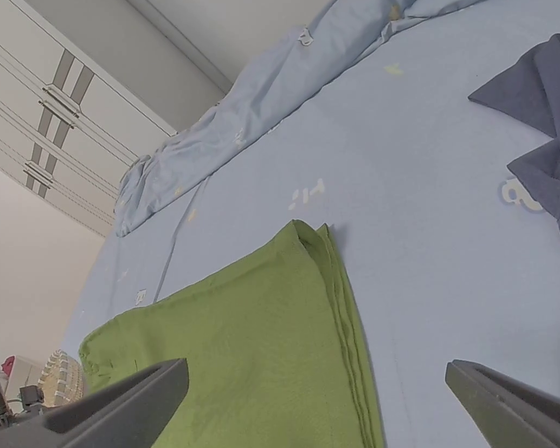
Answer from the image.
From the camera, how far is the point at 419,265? approximately 7.1 inches
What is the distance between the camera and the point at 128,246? approximately 32.0 inches
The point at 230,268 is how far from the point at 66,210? approximately 94.0 inches
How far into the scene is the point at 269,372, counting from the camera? approximately 8.3 inches
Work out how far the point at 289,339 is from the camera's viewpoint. approximately 8.4 inches
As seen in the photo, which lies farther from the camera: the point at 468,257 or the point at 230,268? the point at 230,268
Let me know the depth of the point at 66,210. approximately 78.9 inches
